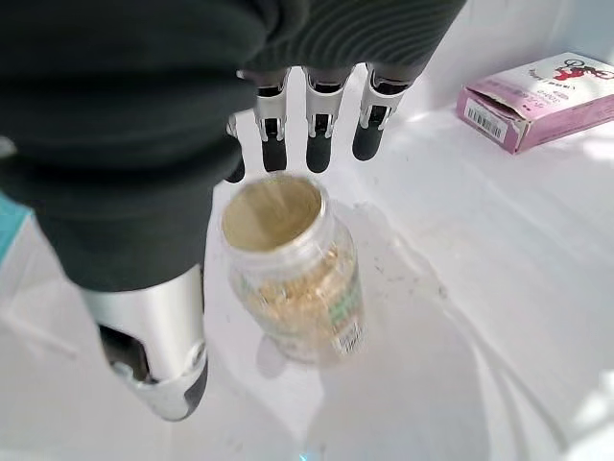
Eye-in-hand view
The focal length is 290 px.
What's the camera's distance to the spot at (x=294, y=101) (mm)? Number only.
241
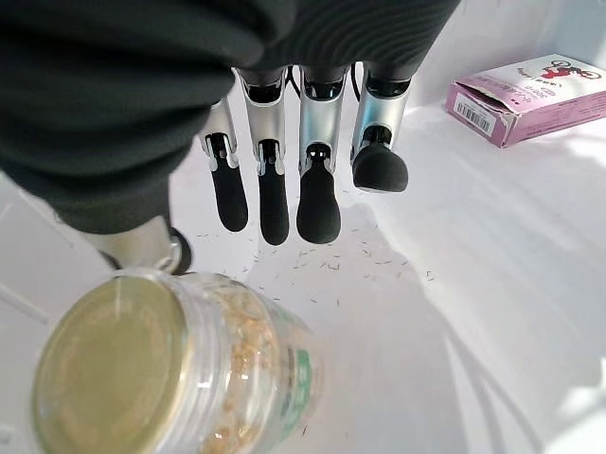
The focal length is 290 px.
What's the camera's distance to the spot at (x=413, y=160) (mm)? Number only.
217
